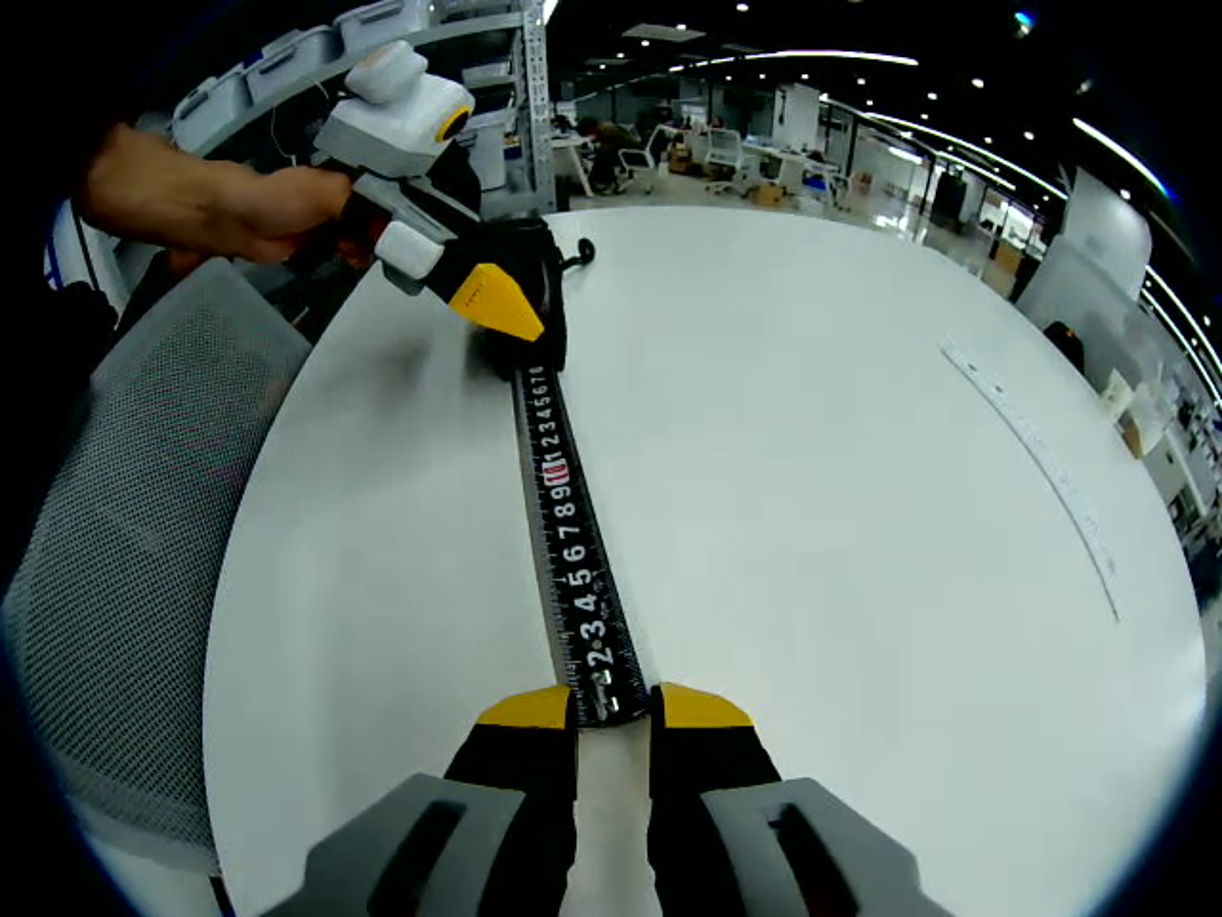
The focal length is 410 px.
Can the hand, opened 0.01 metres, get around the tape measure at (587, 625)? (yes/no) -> no
